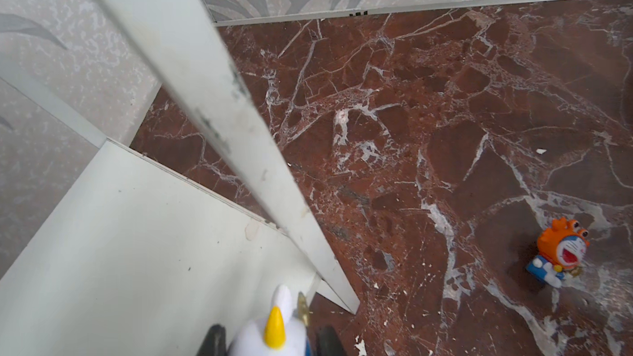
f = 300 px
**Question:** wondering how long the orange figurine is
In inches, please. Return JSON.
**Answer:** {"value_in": 2.0}

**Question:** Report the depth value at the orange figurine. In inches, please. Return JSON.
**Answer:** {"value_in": 9.1}

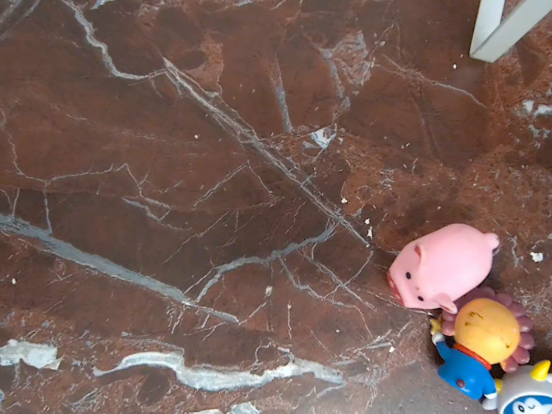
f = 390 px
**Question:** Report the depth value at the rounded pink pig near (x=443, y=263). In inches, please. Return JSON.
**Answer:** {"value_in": 6.8}

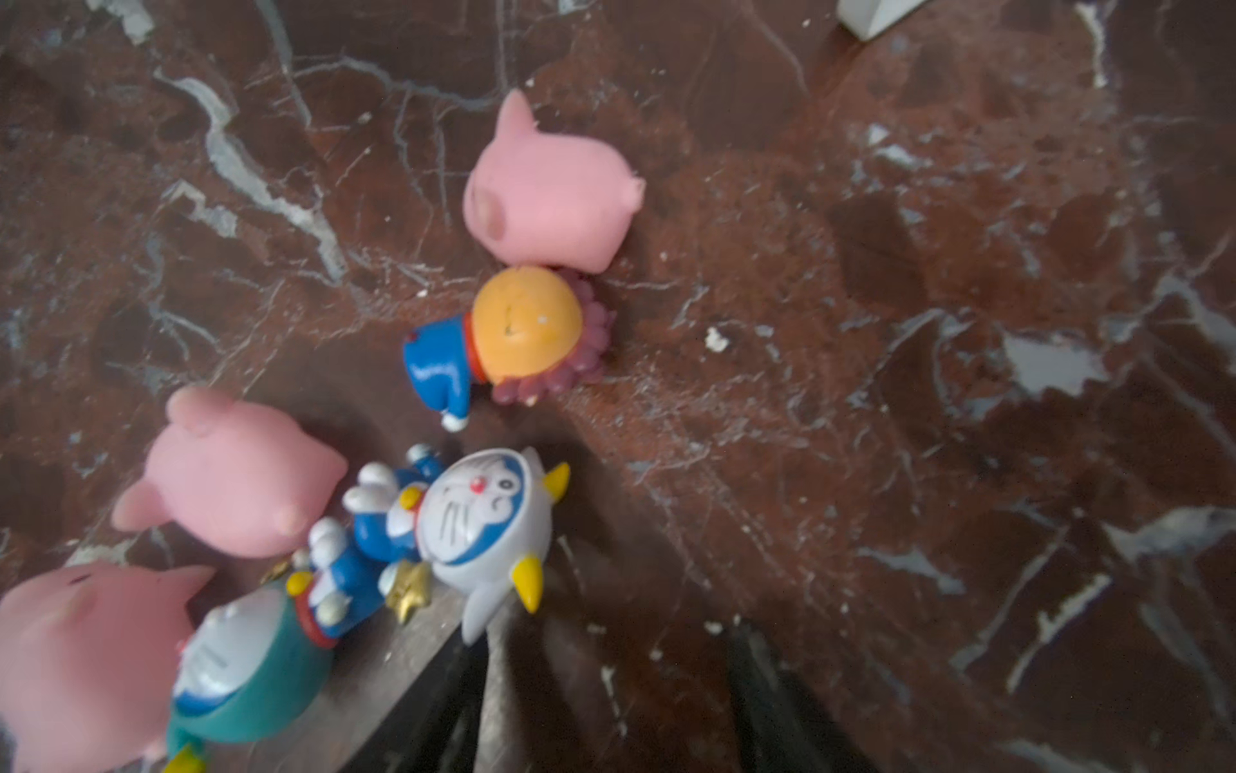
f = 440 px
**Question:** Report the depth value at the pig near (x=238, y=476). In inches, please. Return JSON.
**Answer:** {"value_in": 3.9}

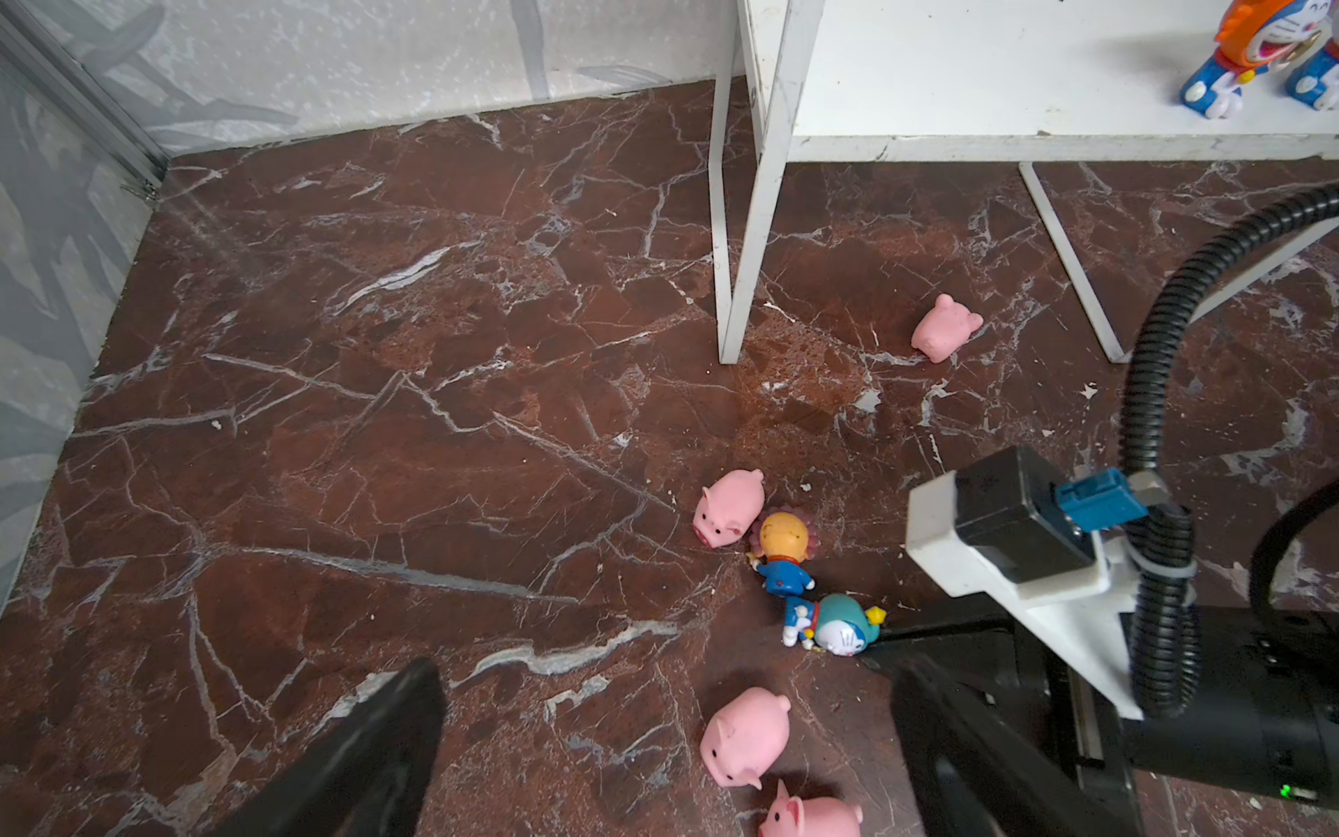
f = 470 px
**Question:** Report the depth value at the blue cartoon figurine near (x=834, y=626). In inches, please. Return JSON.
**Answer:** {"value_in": 9.4}

